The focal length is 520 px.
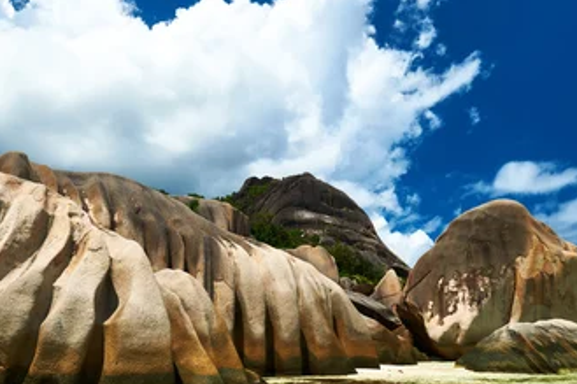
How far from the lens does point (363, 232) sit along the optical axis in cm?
6586

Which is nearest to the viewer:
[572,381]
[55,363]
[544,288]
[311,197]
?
[55,363]

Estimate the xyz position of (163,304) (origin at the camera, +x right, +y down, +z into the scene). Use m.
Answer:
(-2.26, 2.04, 9.00)

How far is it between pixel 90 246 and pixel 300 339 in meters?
7.29

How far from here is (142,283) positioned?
9030 mm

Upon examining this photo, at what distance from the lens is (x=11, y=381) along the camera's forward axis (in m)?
7.57

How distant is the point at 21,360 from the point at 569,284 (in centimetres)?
3000

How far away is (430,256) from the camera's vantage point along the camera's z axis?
108 feet

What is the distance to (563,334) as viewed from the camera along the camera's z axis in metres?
20.0

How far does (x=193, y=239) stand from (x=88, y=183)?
4297mm

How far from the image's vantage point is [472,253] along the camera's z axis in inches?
1230

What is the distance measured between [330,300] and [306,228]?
4707 centimetres

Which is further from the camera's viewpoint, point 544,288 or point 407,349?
point 544,288

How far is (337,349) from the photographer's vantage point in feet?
48.8

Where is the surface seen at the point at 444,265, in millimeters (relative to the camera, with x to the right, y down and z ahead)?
(9280, 4535, 31701)

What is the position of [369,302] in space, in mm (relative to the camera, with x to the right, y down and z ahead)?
(3321, 4675, 21624)

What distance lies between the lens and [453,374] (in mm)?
15596

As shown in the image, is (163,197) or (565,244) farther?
(565,244)

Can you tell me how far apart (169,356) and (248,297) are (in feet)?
21.8

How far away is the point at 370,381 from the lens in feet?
40.6

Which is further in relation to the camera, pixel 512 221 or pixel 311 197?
pixel 311 197

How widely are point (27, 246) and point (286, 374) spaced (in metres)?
7.88

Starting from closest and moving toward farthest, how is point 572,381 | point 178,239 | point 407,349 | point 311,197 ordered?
1. point 572,381
2. point 178,239
3. point 407,349
4. point 311,197
